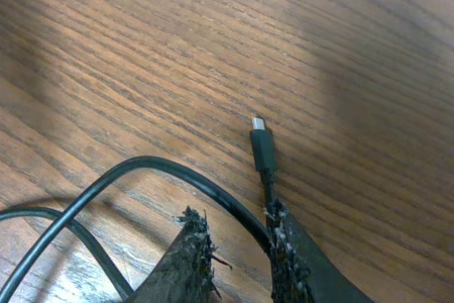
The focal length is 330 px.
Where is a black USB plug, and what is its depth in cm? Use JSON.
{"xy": [260, 133], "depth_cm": 16.8}
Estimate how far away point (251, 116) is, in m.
0.17
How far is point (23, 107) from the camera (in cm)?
16.8
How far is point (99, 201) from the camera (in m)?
0.16
